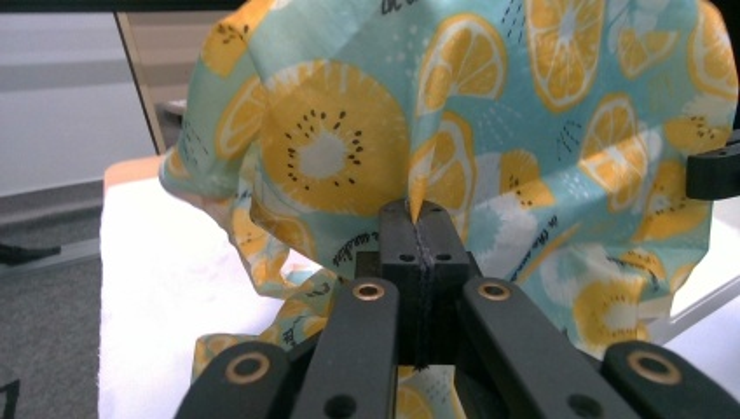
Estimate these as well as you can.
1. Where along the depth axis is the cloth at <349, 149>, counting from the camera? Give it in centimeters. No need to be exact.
10cm
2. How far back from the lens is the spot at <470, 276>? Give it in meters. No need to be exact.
0.08m
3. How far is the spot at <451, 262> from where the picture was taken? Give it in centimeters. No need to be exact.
8cm
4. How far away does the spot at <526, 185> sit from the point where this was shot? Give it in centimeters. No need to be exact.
14cm
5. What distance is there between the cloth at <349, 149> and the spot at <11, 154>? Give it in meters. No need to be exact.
1.58m
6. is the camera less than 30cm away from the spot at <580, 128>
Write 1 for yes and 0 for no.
1
